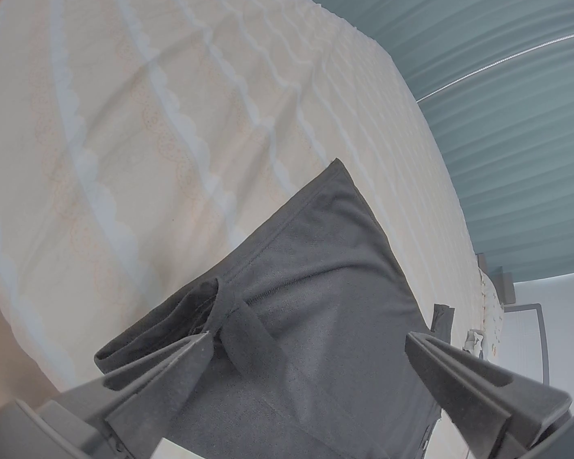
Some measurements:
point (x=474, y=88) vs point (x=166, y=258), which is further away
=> Point (x=474, y=88)
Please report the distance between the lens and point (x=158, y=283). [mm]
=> 118 mm
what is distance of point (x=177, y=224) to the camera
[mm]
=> 134 mm
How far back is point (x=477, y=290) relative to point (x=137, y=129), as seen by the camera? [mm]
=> 781 mm
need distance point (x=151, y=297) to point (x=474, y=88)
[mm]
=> 1722 mm
